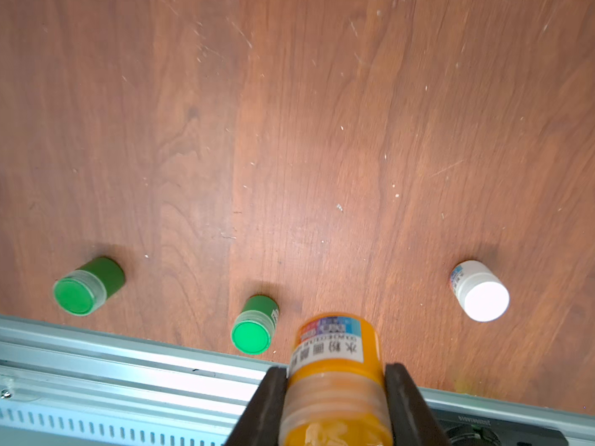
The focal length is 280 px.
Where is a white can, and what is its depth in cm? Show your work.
Location: (480, 292)
Opposite edges: (459, 302), (498, 278)
Size in the image = √((498 − 459)² + (302 − 278)²) = 46 px
Physical size ≈ 3.2 cm
Distance = focal length × physical size ÷ size in the image = 280 × 3.2 ÷ 46 = 19.5 cm
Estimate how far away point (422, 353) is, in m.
0.269
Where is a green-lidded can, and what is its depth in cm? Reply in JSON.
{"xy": [82, 291], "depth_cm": 21.8}
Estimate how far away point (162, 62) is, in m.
0.197
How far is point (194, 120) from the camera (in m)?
0.209
